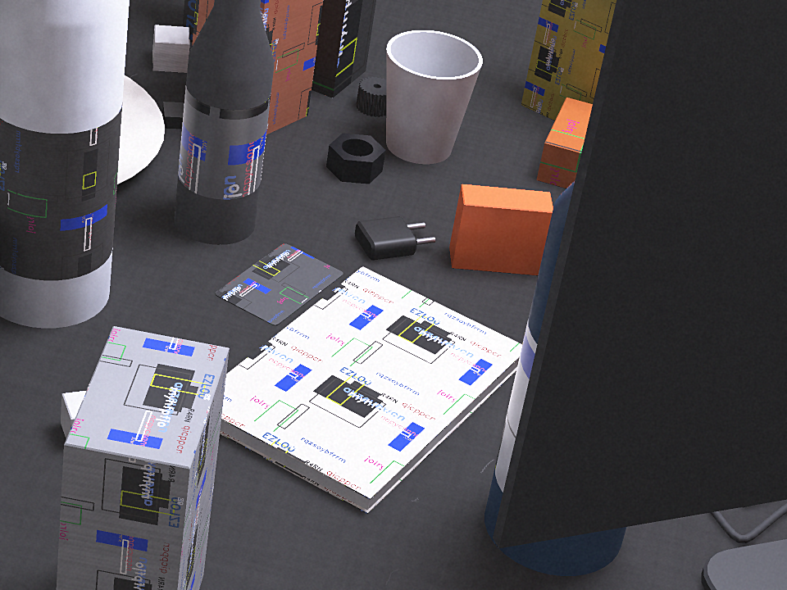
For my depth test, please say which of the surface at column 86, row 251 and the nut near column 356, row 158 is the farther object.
nut near column 356, row 158
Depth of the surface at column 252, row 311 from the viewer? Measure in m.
1.38
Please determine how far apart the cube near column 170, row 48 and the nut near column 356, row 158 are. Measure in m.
0.20
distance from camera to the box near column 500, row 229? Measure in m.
1.43
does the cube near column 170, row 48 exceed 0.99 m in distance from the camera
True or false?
true
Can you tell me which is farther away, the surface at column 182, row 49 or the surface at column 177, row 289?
surface at column 182, row 49
